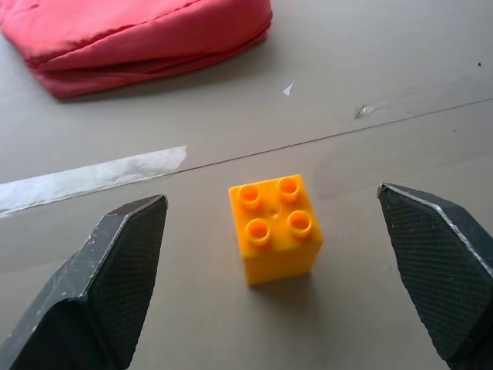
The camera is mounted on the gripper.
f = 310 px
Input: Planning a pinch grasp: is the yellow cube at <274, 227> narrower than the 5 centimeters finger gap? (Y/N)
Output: Y
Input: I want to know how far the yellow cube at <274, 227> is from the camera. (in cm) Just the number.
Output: 12.0
